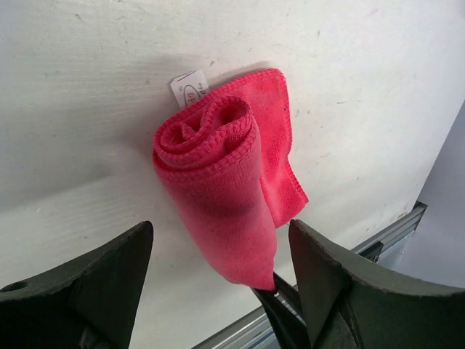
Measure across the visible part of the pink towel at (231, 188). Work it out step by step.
Real size ≈ 14.0 cm
Opposite edges: (213, 91), (250, 285)
Size in the image = √((250 - 213)² + (285 - 91)²) = 197 px
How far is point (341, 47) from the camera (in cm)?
24.8
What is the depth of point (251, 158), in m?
0.153
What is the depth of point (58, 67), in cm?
13.4
